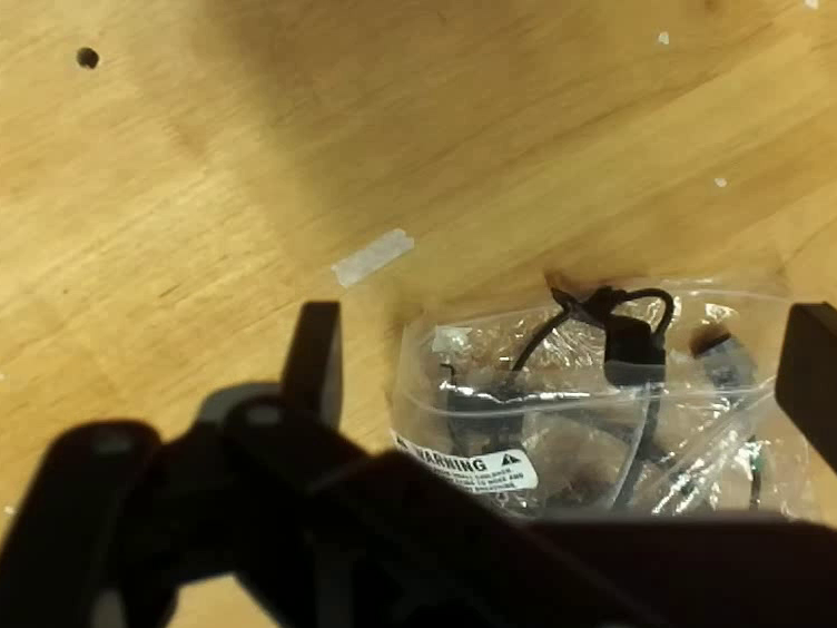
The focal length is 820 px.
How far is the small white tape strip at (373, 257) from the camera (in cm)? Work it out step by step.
True size ~ 4.1 cm
Edge pixels: (335, 281), (409, 236)
Apparent size = sqrt((409 - 335)**2 + (281 - 236)**2) = 87 px
Distance = focal length * true size / apparent size = 820 * 4.1 / 87 = 38.6 cm
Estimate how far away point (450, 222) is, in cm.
38.7
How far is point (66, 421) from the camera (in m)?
0.40
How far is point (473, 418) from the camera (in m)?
0.40
